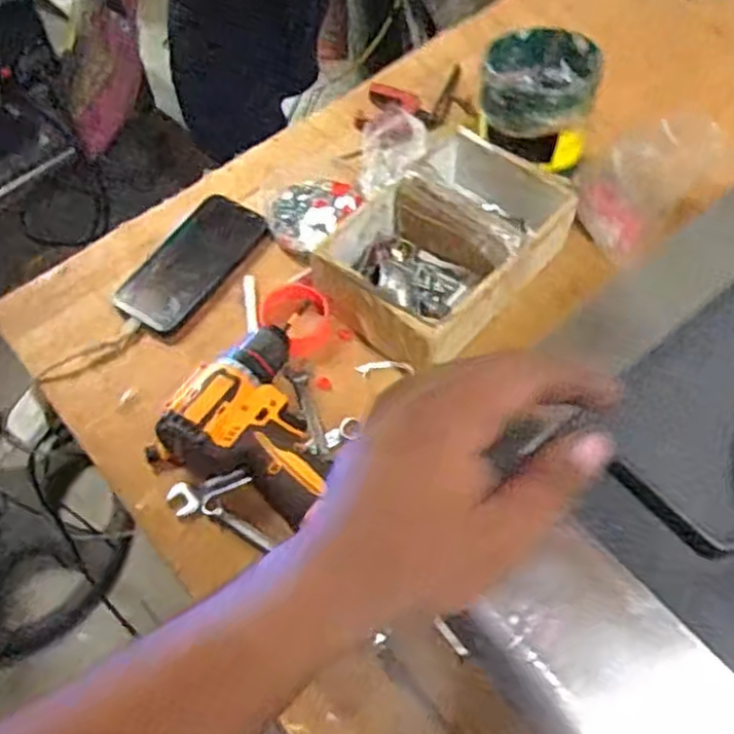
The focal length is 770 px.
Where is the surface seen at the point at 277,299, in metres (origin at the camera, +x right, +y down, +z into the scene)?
(-0.089, -0.066, 0.755)

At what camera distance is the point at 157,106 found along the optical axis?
5.974 feet

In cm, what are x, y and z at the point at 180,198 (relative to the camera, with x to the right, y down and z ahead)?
(-20.2, -18.1, 82.3)

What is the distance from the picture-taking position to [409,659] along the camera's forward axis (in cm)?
59.0

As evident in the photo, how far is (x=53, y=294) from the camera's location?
77.1 cm

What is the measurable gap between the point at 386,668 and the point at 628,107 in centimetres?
69.9

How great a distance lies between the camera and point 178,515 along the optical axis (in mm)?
649

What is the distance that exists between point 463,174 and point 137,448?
1.398ft

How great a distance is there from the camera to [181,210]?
81.3cm

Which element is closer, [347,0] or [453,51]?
[453,51]

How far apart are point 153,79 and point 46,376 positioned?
1.266 metres

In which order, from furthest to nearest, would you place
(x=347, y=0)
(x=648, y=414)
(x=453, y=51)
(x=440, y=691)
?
(x=347, y=0), (x=453, y=51), (x=440, y=691), (x=648, y=414)

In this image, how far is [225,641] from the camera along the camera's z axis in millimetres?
297

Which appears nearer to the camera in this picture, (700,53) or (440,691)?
(440,691)

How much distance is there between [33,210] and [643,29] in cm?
135.9

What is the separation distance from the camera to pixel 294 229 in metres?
0.796

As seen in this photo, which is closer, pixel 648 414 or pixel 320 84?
pixel 648 414

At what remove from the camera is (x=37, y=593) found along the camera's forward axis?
53.65 inches

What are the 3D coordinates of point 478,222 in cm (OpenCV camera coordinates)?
(10.0, -13.1, 69.9)

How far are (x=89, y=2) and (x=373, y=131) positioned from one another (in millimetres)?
1200

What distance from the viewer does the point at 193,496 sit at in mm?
653

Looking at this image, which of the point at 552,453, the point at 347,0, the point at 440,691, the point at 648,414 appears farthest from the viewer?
the point at 347,0

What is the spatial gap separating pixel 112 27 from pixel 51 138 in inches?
11.31
